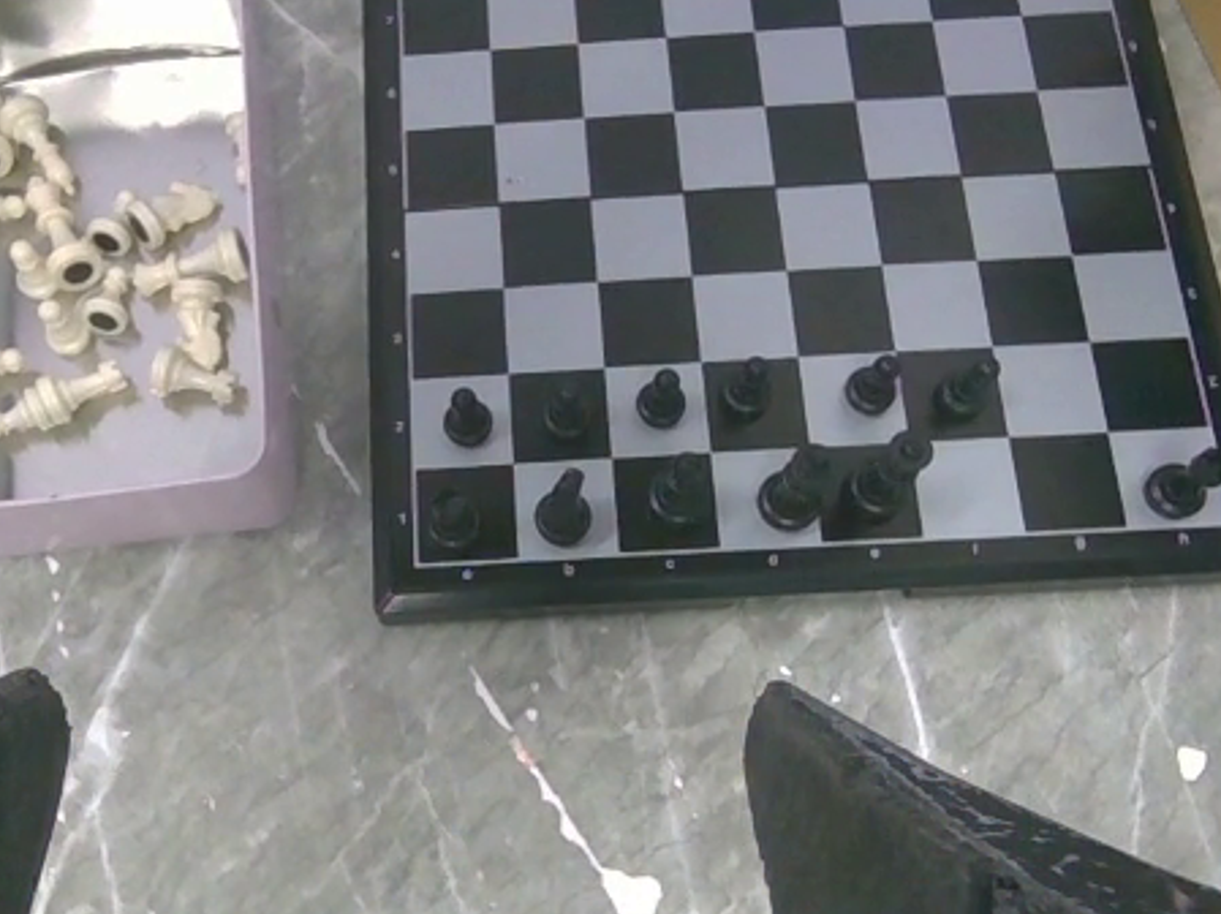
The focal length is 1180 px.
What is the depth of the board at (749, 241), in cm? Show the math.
Actual span ≈ 27.8 cm
Edge pixels: (372, 262), (1200, 218)
Span in the image = √((1200 − 372)² + (262 − 218)²) = 829 px
Distance = focal length × actual span / span in the image = 1180 × 27.8 / 829 = 39.6 cm
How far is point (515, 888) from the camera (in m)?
0.360
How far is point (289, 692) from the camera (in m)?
0.380
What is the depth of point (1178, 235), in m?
0.388
